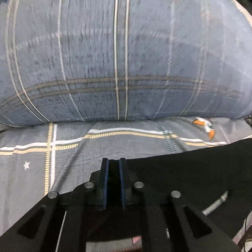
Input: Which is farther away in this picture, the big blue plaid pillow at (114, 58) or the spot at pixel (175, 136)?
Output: the spot at pixel (175, 136)
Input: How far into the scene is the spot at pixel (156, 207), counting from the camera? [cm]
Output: 5.6 cm
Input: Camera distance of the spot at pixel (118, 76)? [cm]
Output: 15.9 cm
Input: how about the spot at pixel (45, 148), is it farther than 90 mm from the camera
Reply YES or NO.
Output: YES
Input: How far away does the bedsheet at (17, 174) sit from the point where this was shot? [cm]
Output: 11.7 cm
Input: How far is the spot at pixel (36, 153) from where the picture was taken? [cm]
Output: 14.8 cm
